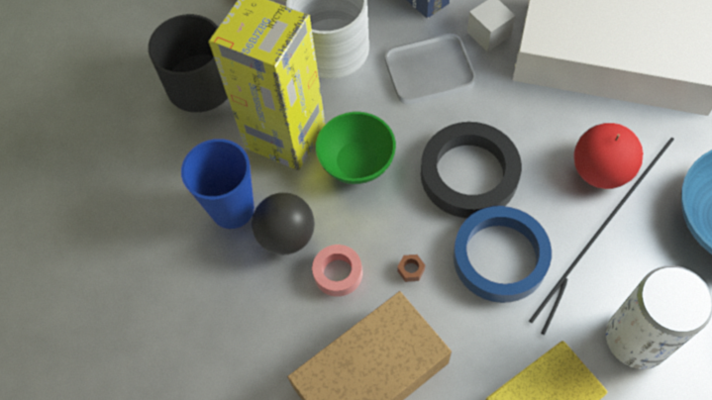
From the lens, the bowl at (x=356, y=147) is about 0.901 meters away.
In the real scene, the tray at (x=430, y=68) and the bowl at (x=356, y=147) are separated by 0.141 meters, point to point.
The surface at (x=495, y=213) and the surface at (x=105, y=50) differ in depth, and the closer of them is the surface at (x=495, y=213).
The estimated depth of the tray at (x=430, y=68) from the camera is 0.946 meters.
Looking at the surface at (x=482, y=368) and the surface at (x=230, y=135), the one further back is the surface at (x=230, y=135).
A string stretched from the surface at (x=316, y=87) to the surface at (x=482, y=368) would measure 0.341 meters.
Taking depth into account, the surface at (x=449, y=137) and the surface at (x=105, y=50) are 0.447 meters apart.
